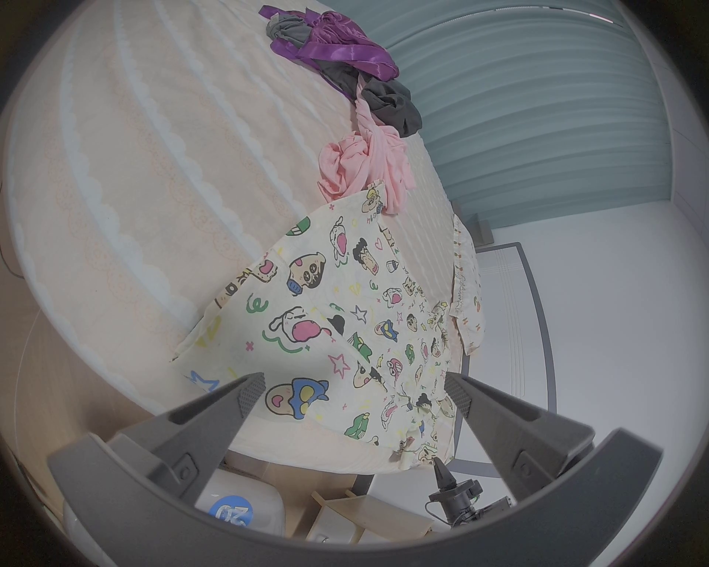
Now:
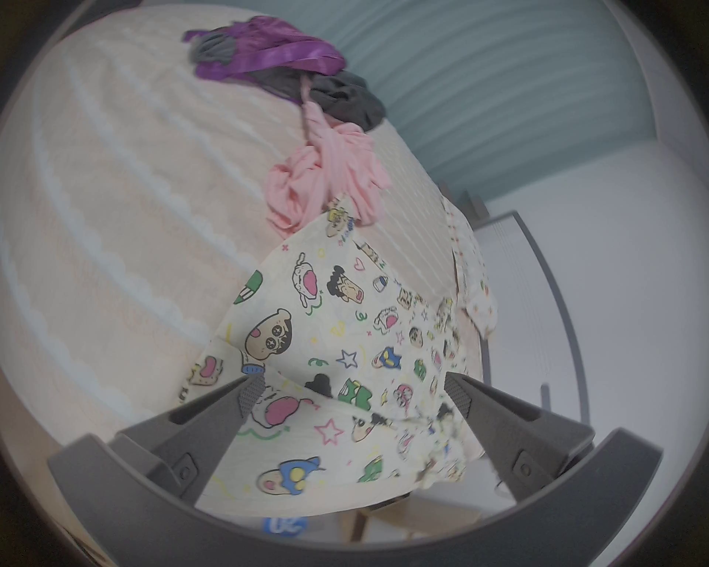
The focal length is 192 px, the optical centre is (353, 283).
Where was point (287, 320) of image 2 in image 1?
[322, 263]
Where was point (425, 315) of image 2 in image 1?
[422, 307]
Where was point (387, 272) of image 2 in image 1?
[399, 258]
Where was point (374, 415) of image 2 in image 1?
[373, 369]
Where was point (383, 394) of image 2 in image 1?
[379, 358]
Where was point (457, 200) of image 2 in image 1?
[466, 221]
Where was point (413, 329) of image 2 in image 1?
[411, 315]
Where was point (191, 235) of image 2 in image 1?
[260, 173]
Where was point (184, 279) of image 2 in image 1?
[249, 203]
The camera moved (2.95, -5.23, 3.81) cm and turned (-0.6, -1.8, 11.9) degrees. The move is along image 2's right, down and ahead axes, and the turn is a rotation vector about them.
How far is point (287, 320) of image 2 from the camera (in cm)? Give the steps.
Same point in image 1: (322, 263)
Lens distortion: small
Without the rotation = (322, 263) rotated by (0.6, 1.8, -11.9) degrees = (324, 267)
Parallax in y = 267 - 320 = -53 px
Pixels from centre = 267 - 283 = -16 px
Depth = (focal length * move down - pixels from centre * move ahead) / parallax = (192 * (-5.23) - (-16) * 3.81) / (-53) = (-1004.16 - (-60.96)) / (-53) = -943.2 / (-53) = 17.8 cm
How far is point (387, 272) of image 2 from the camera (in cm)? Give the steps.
Same point in image 1: (399, 258)
Lens distortion: small
Without the rotation = (399, 258) rotated by (0.6, 1.8, -11.9) degrees = (399, 246)
Parallax in y = 246 - 272 = -26 px
Pixels from centre = 246 - 283 = -37 px
Depth = (focal length * move down - pixels from centre * move ahead) / parallax = (192 * (-5.23) - (-37) * 3.81) / (-26) = (-1004.16 - (-140.97)) / (-26) = -863.19 / (-26) = 33.2 cm
